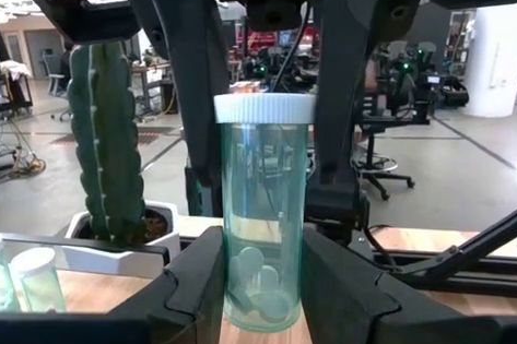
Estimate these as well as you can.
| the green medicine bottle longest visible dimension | 6cm. |
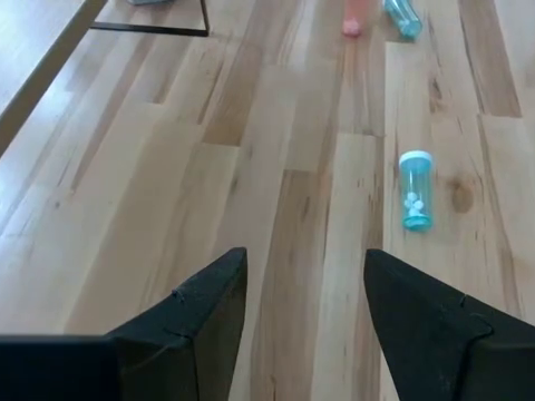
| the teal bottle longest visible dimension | 7cm. |
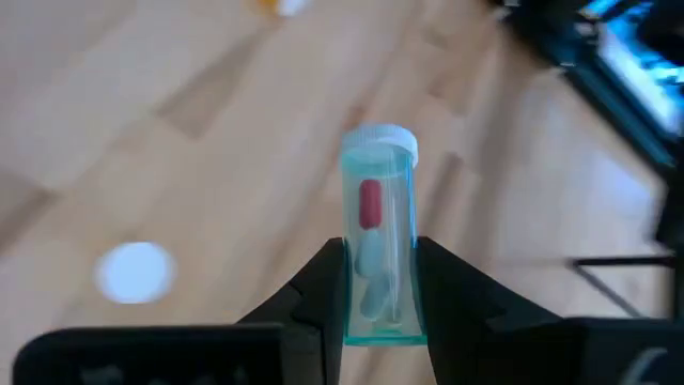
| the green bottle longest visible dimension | 6cm. |
